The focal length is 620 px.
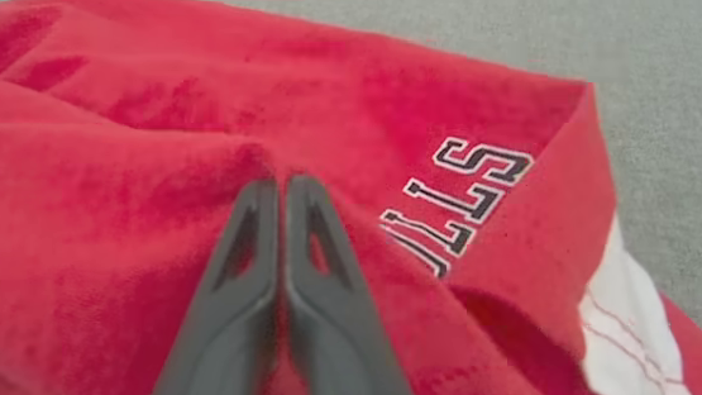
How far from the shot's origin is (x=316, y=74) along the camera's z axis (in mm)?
190

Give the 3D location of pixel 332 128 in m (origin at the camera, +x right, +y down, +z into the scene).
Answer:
(-0.006, -0.020, 0.181)

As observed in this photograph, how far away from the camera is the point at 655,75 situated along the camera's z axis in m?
0.24

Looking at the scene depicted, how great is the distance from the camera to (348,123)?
18.2cm

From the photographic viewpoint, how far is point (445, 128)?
17.6 centimetres

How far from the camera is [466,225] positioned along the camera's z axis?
6.29 inches

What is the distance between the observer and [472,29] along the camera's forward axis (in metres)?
0.27

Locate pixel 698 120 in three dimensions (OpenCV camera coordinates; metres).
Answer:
(0.121, -0.027, 0.223)

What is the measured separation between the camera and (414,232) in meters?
0.16

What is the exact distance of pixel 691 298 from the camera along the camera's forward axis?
0.562ft

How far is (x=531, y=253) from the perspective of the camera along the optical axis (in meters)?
0.13
